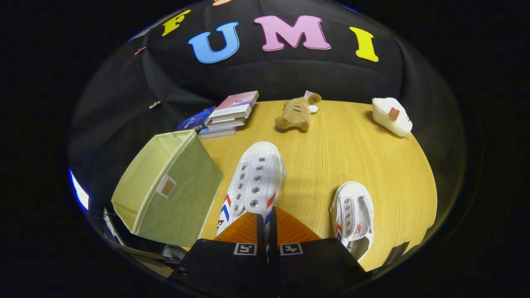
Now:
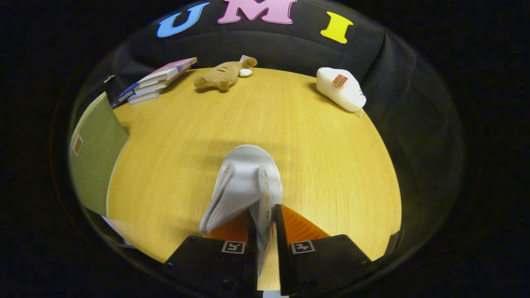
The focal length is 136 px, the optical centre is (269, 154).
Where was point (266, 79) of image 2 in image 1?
[332, 114]
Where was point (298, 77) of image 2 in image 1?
[354, 107]
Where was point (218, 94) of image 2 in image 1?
[300, 134]
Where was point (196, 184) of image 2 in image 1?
[311, 214]
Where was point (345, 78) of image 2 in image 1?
[397, 111]
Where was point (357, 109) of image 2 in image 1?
[406, 133]
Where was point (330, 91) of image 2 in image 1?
[386, 122]
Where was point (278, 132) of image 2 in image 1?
[360, 167]
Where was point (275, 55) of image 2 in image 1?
[327, 85]
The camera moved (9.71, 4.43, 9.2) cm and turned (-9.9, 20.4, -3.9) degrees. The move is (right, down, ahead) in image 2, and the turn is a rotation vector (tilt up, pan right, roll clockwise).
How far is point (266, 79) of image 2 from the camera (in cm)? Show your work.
In image 1: (332, 114)
Lens distortion: too large to triangulate
Depth by eye ~ 41.2 cm
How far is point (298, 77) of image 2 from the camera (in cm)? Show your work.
In image 1: (354, 107)
Lens distortion: too large to triangulate
Depth by eye ~ 46.5 cm
